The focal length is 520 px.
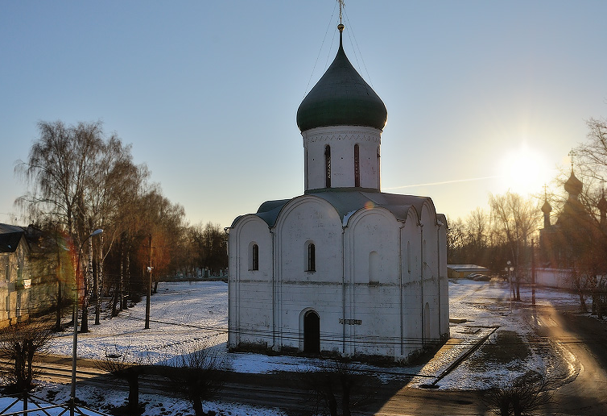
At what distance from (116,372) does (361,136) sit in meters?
14.4

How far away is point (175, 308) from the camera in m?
38.5

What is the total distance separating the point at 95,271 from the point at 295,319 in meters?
13.6

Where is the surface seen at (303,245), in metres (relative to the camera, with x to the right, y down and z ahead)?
(0.02, 1.62, 22.52)

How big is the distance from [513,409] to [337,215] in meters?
11.2

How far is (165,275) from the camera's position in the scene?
60964 mm

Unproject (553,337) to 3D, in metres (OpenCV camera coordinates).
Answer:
(12.41, 6.42, 25.70)

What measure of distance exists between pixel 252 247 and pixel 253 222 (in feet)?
3.88

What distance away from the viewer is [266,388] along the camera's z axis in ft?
57.6

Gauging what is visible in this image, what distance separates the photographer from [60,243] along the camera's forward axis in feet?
97.8

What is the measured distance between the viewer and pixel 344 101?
23.9 metres

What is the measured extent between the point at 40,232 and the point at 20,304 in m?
4.48

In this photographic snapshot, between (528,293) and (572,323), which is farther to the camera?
(528,293)

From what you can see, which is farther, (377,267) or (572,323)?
(572,323)

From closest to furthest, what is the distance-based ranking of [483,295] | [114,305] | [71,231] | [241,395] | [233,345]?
[241,395]
[233,345]
[71,231]
[114,305]
[483,295]

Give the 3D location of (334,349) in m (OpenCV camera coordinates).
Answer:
(1.27, 5.80, 21.26)

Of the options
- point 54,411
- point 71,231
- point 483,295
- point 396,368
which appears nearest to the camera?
point 54,411

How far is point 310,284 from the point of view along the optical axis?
22055mm

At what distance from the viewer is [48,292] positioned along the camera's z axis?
1404 inches

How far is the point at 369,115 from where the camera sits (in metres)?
24.0

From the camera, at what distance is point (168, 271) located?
61667 mm

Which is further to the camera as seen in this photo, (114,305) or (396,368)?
(114,305)

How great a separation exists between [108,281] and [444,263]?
92.8ft
